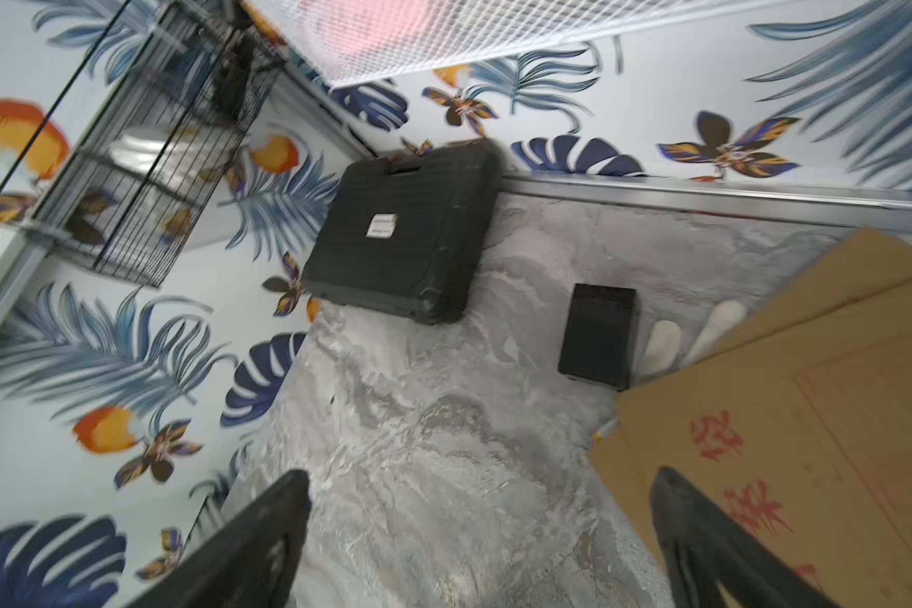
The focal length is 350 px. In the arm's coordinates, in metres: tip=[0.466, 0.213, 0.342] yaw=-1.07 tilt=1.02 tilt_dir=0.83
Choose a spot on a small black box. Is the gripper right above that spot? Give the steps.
Small black box: pixel (597, 351)
Where the gripper would land: (637, 487)
Gap right in the image ≈ -0.013 m
Gap up in the image ≈ 0.124 m
Image right, in the arm's axes = (cos(yaw), sin(yaw)) = (cos(-1.07), sin(-1.07)) = (0.480, -0.877)
Image up, in the arm's axes = (-sin(yaw), cos(yaw)) = (0.877, 0.480)
Move = gap right × image right + gap up × image up = -0.013 × (0.480, -0.877) + 0.124 × (0.877, 0.480) = (0.103, 0.071) m
New position = tip + move = (0.466, 0.213) + (0.103, 0.071) = (0.569, 0.284) m
Length of the move = √(0.103² + 0.071²) = 0.125 m
Lined up (within 0.02 m)? 0.125 ≥ 0.02, so no
